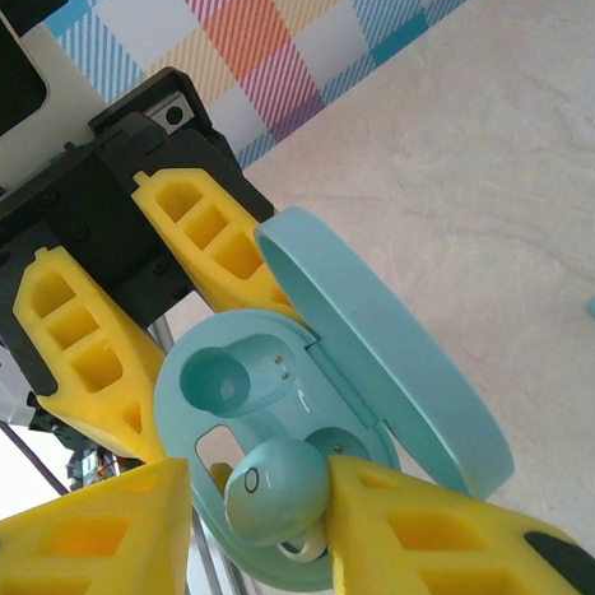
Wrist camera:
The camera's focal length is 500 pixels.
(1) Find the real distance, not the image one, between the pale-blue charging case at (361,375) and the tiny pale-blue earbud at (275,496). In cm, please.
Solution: 2.9 cm
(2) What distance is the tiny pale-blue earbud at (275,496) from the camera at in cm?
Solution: 8.0 cm
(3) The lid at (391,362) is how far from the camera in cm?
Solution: 7.1 cm
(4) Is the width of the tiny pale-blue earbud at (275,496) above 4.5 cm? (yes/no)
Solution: no
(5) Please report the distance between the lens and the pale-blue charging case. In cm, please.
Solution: 9.5 cm
